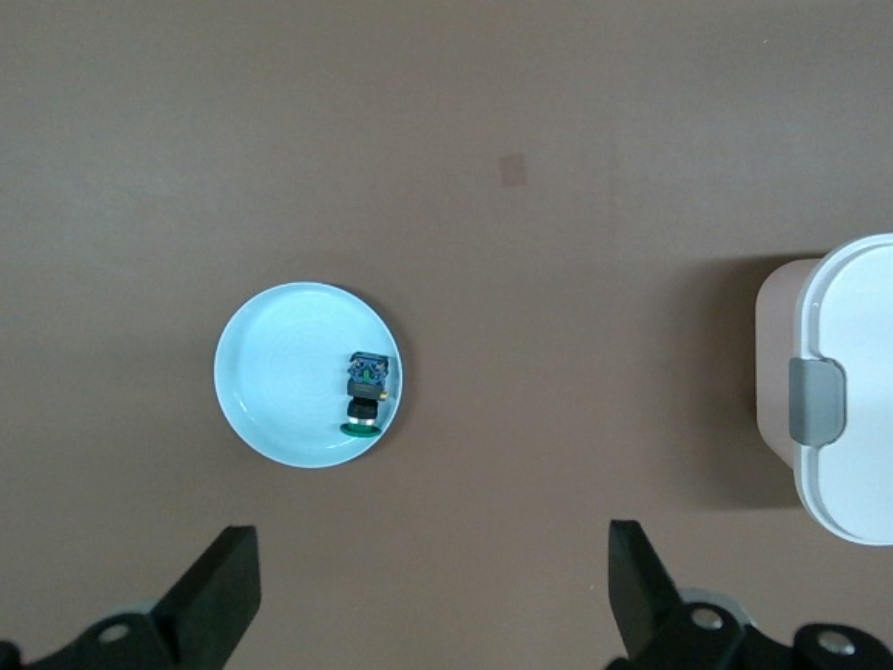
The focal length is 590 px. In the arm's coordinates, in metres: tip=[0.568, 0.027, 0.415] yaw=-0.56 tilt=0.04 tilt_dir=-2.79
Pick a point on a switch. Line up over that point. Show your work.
Switch: at (369, 390)
Spot straight below the gripper: (476, 319)
Offset right in the picture ≈ -0.102 m
Offset up in the picture ≈ -0.063 m
Picture right, in the arm's axes = (cos(yaw), sin(yaw)) = (cos(-0.56), sin(-0.56)) = (0.847, -0.531)
Picture up, in the arm's axes = (-sin(yaw), cos(yaw)) = (0.531, 0.847)
Move = offset right × picture right + offset up × picture up = -0.102 × (0.847, -0.531) + (-0.063) × (0.531, 0.847) = (-0.120, 0.001) m
Target = tip + move = (0.568, 0.027) + (-0.120, 0.001) = (0.448, 0.028) m
Length of the move = √((-0.120)² + 0.001²) = 0.120 m
Lined up before the move (within 0.02 m)? 0.120 ≥ 0.02, so no
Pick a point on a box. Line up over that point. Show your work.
Box: at (881, 380)
Spot straight below the gripper: (476, 319)
Offset right in the picture ≈ 0.298 m
Offset up in the picture ≈ -0.027 m
Picture right, in the arm's axes = (cos(yaw), sin(yaw)) = (cos(-0.56), sin(-0.56)) = (0.847, -0.531)
Picture up, in the arm's axes = (-sin(yaw), cos(yaw)) = (0.531, 0.847)
Move = offset right × picture right + offset up × picture up = 0.298 × (0.847, -0.531) + (-0.027) × (0.531, 0.847) = (0.238, -0.181) m
Target = tip + move = (0.568, 0.027) + (0.238, -0.181) = (0.806, -0.154) m
Length of the move = √(0.238² + (-0.181)²) = 0.299 m
Lined up before the move (within 0.02 m)? 0.299 ≥ 0.02, so no
